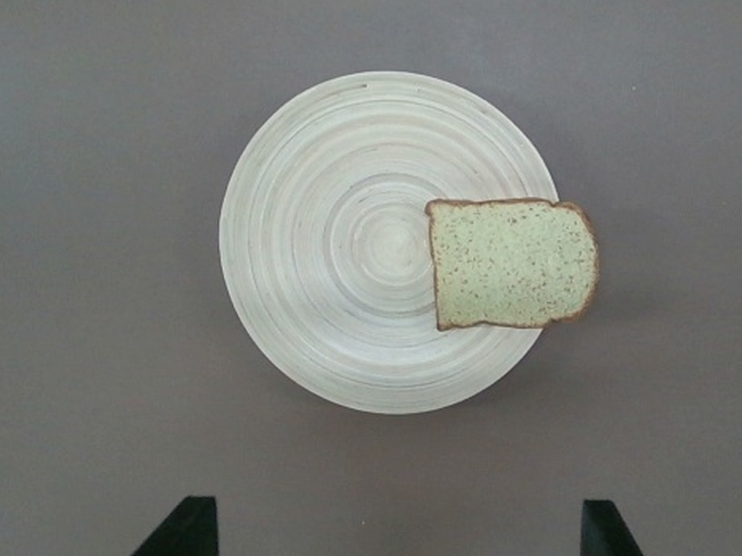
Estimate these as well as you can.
The bread near (517, 262) is located 36.9 cm from the end effector's fingertips.
To face the plate near (326, 231) head-on, the hand should translate 9.4 cm to the left and 7.0 cm up.
The camera is separated from the plate near (326, 231) by 55.6 cm.
